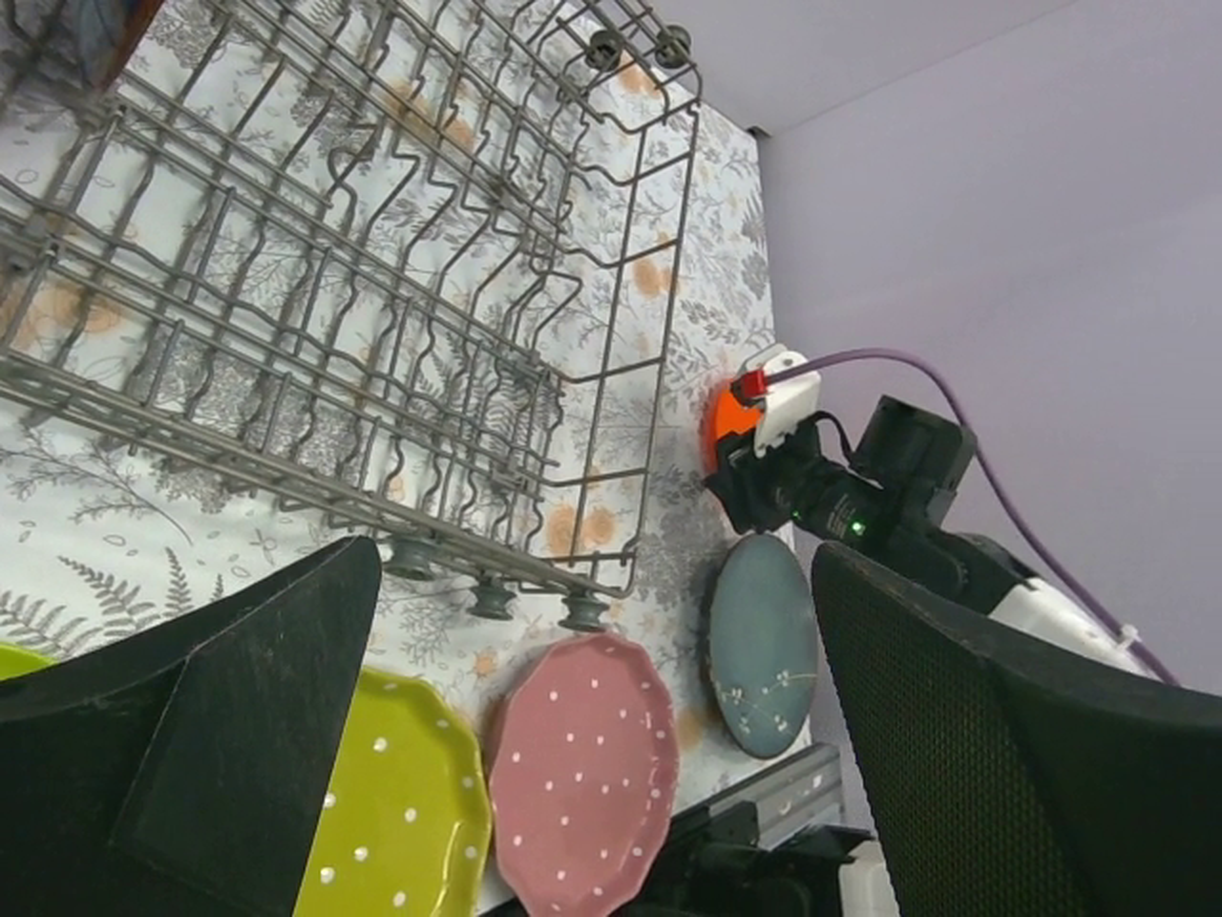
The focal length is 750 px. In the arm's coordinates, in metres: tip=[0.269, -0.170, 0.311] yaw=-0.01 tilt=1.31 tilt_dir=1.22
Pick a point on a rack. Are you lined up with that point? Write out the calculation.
Rack: pixel (350, 218)
Spot straight below the gripper: (84, 615)
Error right in the picture ≈ 0.097 m
Error up in the picture ≈ 0.240 m
Picture right, in the arm's axes = (cos(yaw), sin(yaw)) = (cos(-0.01), sin(-0.01)) = (1.000, -0.010)
Picture up, in the arm's axes = (-sin(yaw), cos(yaw)) = (0.010, 1.000)
Move = error right × picture right + error up × picture up = 0.097 × (1.000, -0.010) + 0.240 × (0.010, 1.000) = (0.099, 0.239) m
New position = tip + move = (0.269, -0.170) + (0.099, 0.239) = (0.368, 0.069) m
Distance to move = √(0.099² + 0.239²) = 0.259 m
Lined up (within 0.02 m)? 0.259 ≥ 0.02, so no
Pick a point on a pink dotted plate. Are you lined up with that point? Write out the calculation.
Pink dotted plate: pixel (583, 774)
Spot straight below the gripper: (84, 615)
Error right in the picture ≈ 0.324 m
Error up in the picture ≈ -0.093 m
Picture right, in the arm's axes = (cos(yaw), sin(yaw)) = (cos(-0.01), sin(-0.01)) = (1.000, -0.010)
Picture up, in the arm's axes = (-sin(yaw), cos(yaw)) = (0.010, 1.000)
Move = error right × picture right + error up × picture up = 0.324 × (1.000, -0.010) + (-0.093) × (0.010, 1.000) = (0.323, -0.096) m
New position = tip + move = (0.269, -0.170) + (0.323, -0.096) = (0.592, -0.266) m
Distance to move = √(0.323² + (-0.096)²) = 0.337 m
Lined up (within 0.02 m)? 0.337 ≥ 0.02, so no
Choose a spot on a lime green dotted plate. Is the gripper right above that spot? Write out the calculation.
Lime green dotted plate: pixel (405, 826)
Spot straight below the gripper: (84, 615)
Error right in the picture ≈ 0.175 m
Error up in the picture ≈ -0.107 m
Picture right, in the arm's axes = (cos(yaw), sin(yaw)) = (cos(-0.01), sin(-0.01)) = (1.000, -0.010)
Picture up, in the arm's axes = (-sin(yaw), cos(yaw)) = (0.010, 1.000)
Move = error right × picture right + error up × picture up = 0.175 × (1.000, -0.010) + (-0.107) × (0.010, 1.000) = (0.174, -0.109) m
New position = tip + move = (0.269, -0.170) + (0.174, -0.109) = (0.443, -0.279) m
Distance to move = √(0.174² + (-0.109)²) = 0.205 m
Lined up (within 0.02 m)? 0.205 ≥ 0.02, so no
